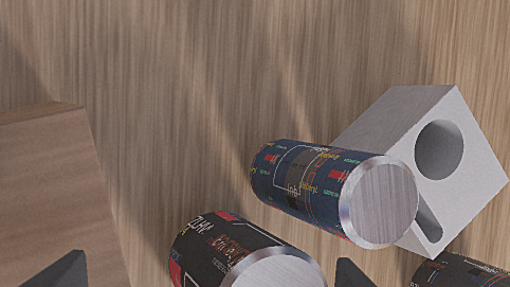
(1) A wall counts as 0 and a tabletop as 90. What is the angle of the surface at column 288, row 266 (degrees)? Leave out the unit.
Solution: 90
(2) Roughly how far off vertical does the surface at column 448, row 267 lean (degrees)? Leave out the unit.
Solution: 0
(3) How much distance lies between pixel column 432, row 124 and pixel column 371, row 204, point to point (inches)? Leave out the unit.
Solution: 5.8
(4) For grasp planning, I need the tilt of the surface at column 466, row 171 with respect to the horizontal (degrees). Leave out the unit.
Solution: 0
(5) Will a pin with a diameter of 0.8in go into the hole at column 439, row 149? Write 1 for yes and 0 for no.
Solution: 1
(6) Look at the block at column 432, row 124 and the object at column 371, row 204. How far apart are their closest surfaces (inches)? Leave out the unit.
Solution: 0.3
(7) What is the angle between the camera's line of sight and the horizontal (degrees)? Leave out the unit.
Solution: 67
